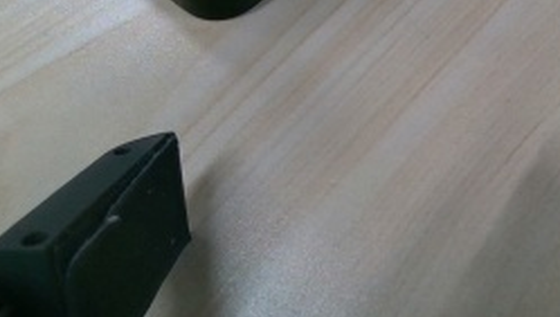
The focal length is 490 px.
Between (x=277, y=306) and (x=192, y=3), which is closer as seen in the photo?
(x=277, y=306)

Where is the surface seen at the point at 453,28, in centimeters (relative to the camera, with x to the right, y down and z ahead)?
(4.4, -3.3, 11.7)

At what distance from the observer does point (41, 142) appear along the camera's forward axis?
0.386 ft

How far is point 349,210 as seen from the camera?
0.102 metres

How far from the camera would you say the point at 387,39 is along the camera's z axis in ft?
0.388

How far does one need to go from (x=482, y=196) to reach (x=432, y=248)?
1.6 cm

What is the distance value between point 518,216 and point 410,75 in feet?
0.133

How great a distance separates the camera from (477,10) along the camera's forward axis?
0.119 m

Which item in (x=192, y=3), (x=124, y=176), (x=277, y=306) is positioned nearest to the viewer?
(x=124, y=176)

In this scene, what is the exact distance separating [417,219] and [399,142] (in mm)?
18

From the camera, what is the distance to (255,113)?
114 mm

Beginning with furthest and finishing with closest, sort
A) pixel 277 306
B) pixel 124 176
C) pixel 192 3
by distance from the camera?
pixel 192 3, pixel 277 306, pixel 124 176

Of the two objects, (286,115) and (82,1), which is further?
(82,1)

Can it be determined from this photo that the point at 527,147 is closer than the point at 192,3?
Yes

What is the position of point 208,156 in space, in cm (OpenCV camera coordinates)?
(-1.5, -0.1, 11.1)

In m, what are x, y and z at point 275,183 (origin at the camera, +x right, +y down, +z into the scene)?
(-0.001, 0.005, 0.107)

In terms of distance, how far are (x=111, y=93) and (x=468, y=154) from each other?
8.4 centimetres

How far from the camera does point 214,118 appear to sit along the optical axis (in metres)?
0.115

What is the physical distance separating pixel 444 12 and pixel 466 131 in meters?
0.035

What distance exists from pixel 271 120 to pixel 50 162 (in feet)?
0.161

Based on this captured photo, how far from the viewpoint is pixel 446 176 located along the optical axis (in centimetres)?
10.2

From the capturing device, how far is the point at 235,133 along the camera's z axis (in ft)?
0.370

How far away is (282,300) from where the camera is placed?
97 mm
